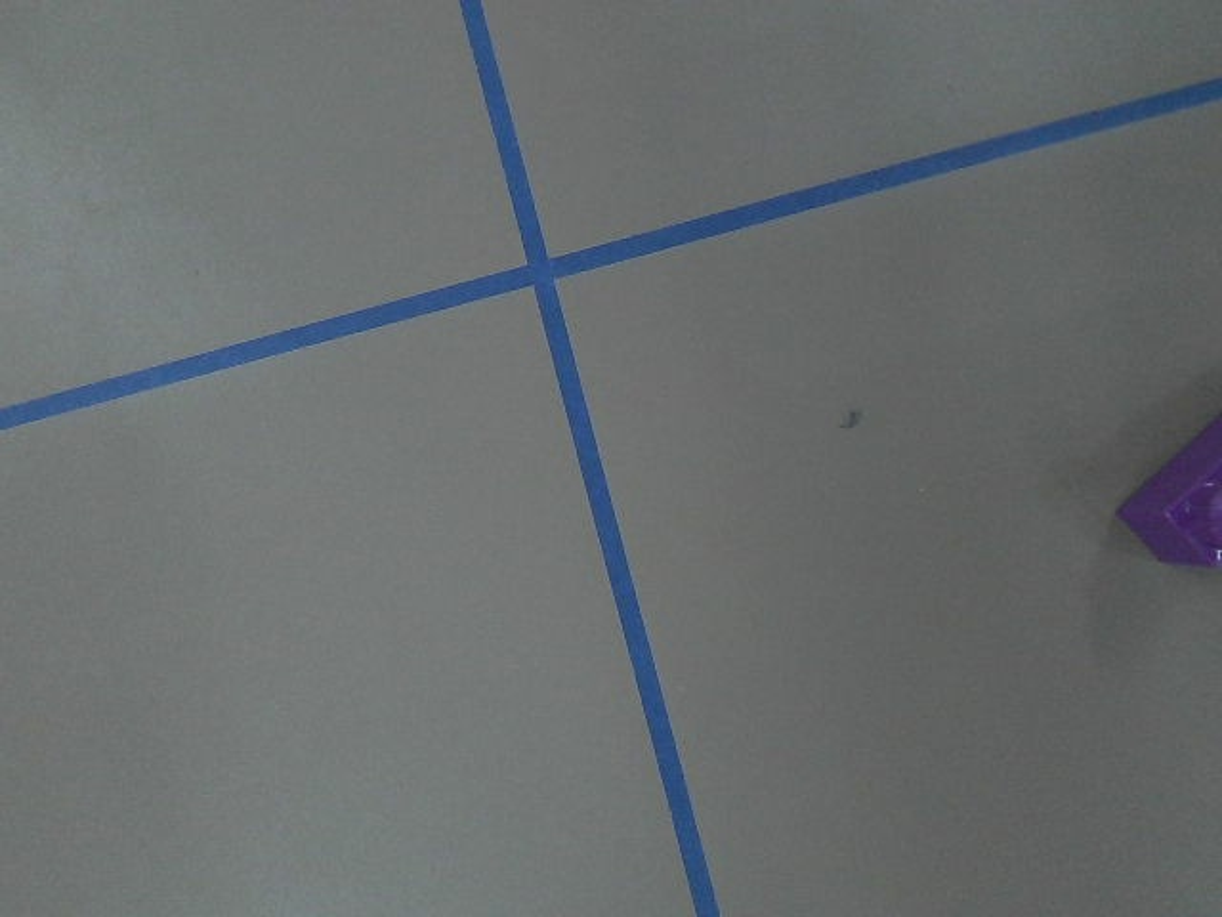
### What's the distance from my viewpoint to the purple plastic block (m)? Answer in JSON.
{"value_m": 0.369}

